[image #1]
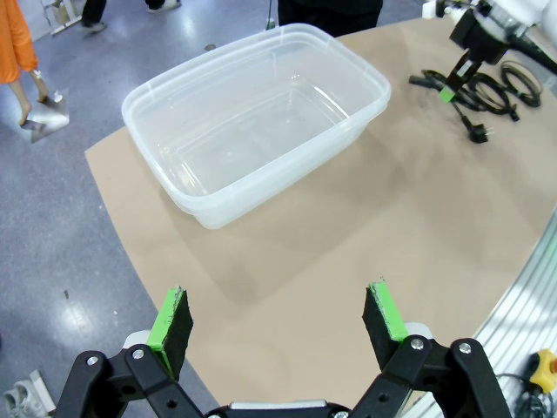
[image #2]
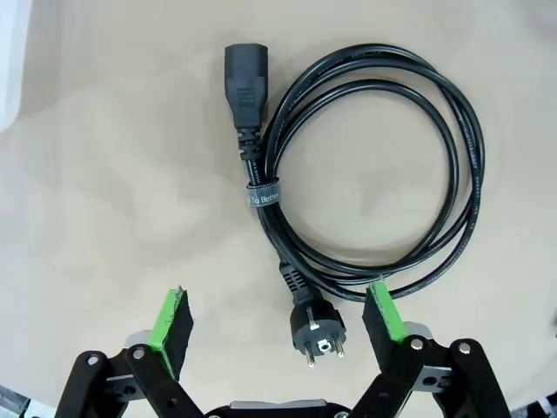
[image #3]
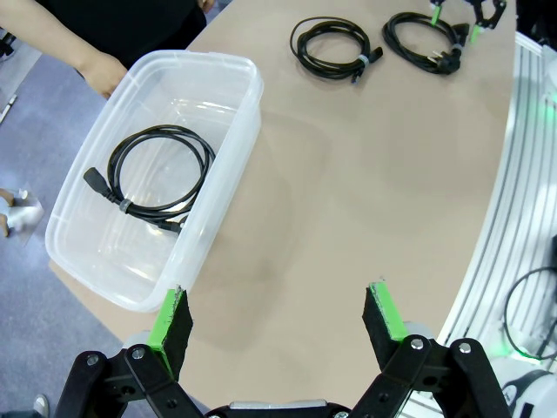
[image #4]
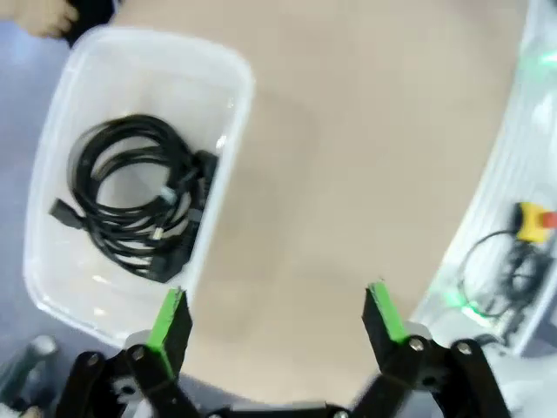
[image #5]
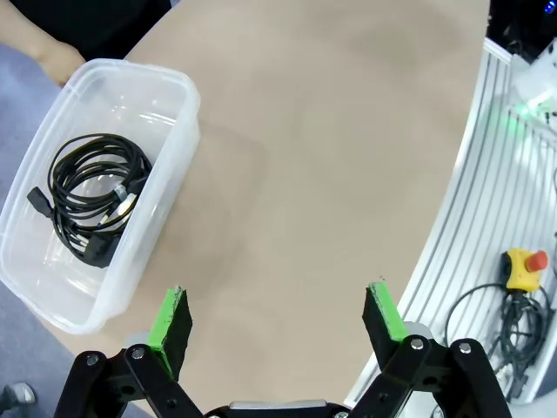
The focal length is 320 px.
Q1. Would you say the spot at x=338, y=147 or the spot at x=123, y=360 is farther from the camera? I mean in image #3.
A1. the spot at x=338, y=147

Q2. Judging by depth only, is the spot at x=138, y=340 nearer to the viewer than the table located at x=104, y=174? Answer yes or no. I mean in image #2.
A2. yes

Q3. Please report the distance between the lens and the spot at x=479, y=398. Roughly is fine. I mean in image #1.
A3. 0.07 m

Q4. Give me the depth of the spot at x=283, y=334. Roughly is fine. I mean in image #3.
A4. 0.38 m

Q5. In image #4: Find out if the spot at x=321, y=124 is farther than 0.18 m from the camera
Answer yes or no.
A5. yes

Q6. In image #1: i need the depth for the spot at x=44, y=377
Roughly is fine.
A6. 1.01 m

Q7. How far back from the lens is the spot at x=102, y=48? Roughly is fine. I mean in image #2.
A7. 0.15 m

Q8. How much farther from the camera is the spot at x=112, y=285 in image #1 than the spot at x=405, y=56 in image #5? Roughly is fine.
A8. 0.75 m

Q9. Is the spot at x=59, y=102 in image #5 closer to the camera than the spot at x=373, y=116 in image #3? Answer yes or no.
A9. yes

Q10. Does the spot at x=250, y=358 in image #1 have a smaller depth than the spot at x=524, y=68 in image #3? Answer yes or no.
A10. yes

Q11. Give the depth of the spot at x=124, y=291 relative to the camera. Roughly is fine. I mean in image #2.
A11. 0.21 m

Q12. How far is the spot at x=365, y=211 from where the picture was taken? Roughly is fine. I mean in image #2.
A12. 0.20 m

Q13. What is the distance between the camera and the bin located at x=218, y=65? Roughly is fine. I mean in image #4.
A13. 0.29 m

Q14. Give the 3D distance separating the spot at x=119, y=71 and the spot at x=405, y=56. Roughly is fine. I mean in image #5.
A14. 0.47 m

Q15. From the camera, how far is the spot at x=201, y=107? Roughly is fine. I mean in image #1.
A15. 0.44 m

